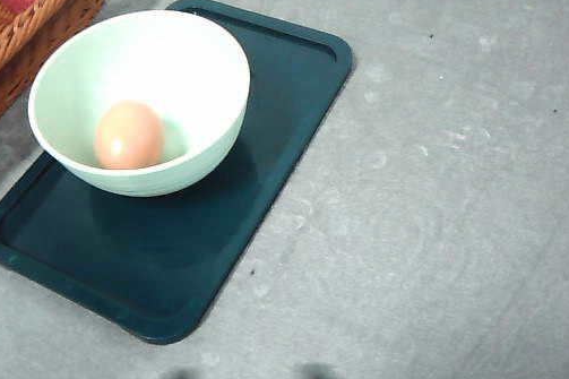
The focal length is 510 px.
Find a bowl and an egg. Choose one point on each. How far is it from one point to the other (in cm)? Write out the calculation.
Bowl: pixel (173, 61), depth ≈ 35.0 cm
Egg: pixel (128, 135), depth ≈ 30.7 cm
Gap across the image ≈ 6.4 cm
Depth gap = 35.0 - 30.7 = 4.3 cm
Straight-line distance = sqrt(gap across the image^2 + depth gap^2) = sqrt(6.4^2 + 4.3^2) = 7.7 cm
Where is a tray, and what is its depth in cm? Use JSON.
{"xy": [148, 263], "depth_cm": 31.7}
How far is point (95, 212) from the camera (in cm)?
33.9
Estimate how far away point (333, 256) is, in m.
0.32
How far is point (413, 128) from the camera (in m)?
0.36
